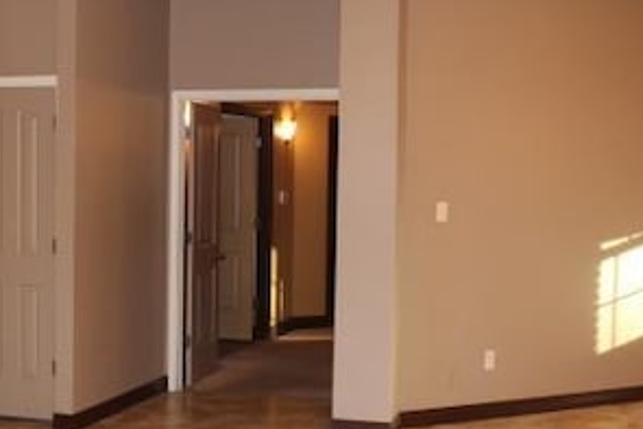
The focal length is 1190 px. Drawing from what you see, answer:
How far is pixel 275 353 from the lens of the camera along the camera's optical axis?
9440 millimetres

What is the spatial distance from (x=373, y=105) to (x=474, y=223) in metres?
1.06

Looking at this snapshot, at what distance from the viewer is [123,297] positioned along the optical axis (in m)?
6.94

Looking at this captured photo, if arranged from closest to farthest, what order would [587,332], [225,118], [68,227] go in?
1. [68,227]
2. [587,332]
3. [225,118]

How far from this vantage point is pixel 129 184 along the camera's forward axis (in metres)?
7.01

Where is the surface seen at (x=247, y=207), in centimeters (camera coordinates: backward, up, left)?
(-1003, 6, 63)

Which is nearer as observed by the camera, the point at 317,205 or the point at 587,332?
the point at 587,332

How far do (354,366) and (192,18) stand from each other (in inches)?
98.5

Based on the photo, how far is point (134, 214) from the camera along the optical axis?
23.2ft

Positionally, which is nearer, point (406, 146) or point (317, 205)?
point (406, 146)

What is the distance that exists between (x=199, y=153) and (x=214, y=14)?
3.01ft

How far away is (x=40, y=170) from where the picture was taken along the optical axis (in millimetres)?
6533

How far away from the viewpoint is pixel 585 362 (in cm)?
747

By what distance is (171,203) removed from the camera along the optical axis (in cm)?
751

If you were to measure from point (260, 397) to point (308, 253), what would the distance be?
3.73m

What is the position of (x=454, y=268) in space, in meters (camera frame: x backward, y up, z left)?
(-6.84, -0.31, -0.74)

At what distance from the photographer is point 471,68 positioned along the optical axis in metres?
6.87

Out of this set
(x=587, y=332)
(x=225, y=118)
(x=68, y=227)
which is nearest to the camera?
(x=68, y=227)

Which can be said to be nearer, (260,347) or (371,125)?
(371,125)

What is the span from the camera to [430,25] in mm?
6657

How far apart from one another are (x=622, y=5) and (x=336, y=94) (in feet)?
6.24

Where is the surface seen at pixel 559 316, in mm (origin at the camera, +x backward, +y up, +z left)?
(-7333, -614, -1406)

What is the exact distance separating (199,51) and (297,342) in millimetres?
3445
